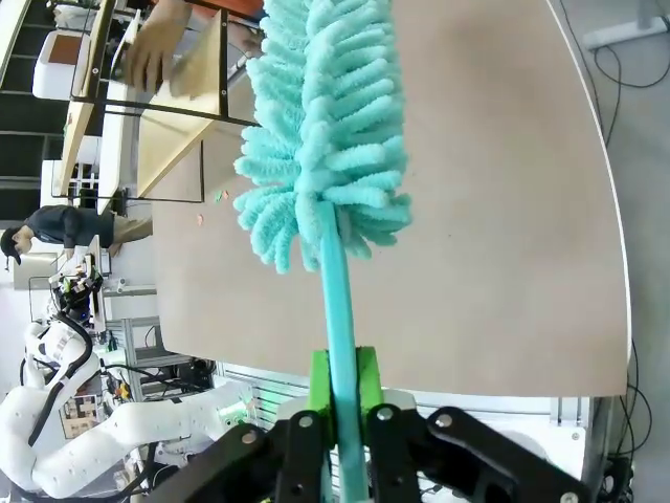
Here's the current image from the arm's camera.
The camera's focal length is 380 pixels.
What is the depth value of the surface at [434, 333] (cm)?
42.6 cm

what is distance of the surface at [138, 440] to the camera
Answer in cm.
74.5 cm

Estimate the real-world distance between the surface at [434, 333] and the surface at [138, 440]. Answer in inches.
29.7 in

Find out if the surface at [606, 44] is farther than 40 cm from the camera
yes

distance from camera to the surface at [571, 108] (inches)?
11.8 in

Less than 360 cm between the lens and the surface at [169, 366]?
yes

